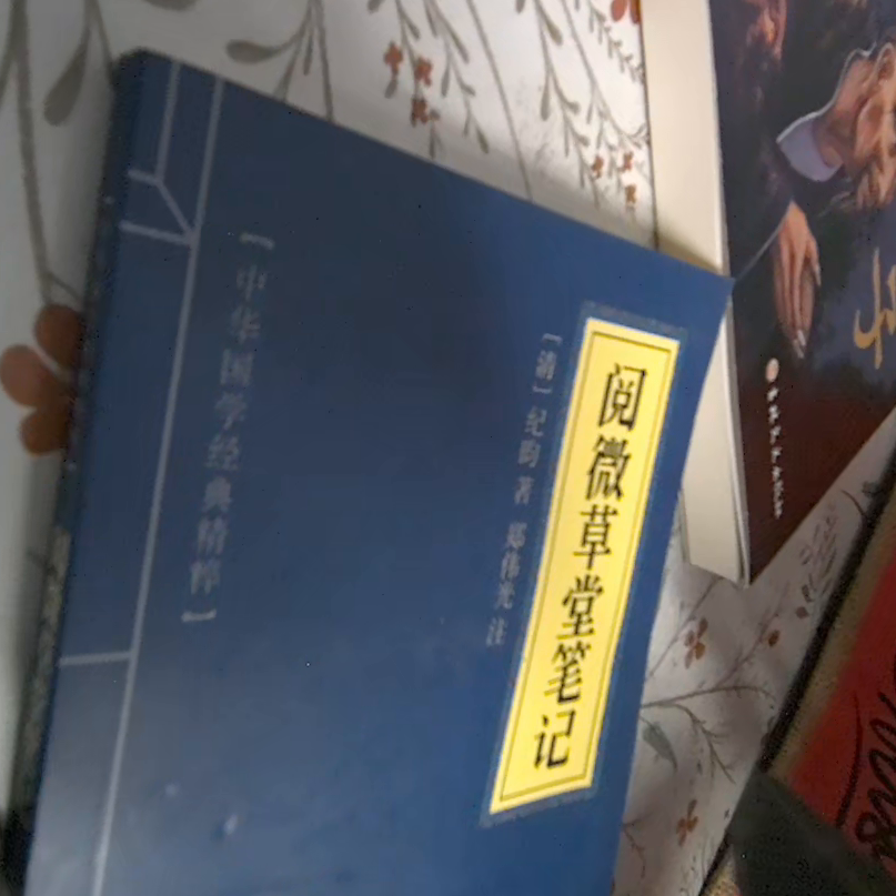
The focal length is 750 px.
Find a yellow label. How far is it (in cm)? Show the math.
Location: (623, 364)
Edges: (540, 799), (633, 328)
Span in pixels = √((633 − 540)² + (799 − 328)²) = 480 px
Actual span ≈ 8.5 cm
Depth = focal length × actual span / span in pixels = 750 × 8.5 / 480 = 13.3 cm
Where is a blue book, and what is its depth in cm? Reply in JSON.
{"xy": [394, 370], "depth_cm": 10.7}
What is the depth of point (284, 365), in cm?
9.7
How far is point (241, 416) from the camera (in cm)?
9.4
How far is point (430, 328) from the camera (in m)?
0.110
